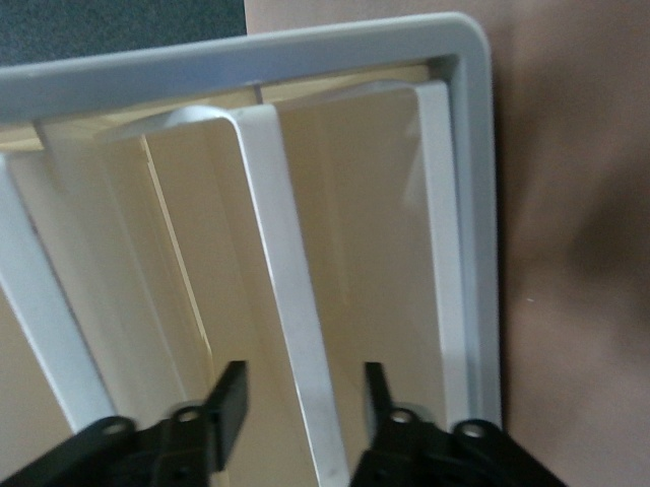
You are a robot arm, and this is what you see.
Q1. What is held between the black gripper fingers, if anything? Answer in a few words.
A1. Nothing, they look empty.

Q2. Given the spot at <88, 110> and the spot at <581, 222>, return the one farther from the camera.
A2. The spot at <581, 222> is further.

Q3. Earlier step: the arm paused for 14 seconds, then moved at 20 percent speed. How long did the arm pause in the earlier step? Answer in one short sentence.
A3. The arm paused for 14 seconds.

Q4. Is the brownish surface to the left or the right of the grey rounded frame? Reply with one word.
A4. Right

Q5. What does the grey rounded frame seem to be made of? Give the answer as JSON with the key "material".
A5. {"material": "plastic"}

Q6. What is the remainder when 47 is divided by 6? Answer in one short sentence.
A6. The remainder is 5.

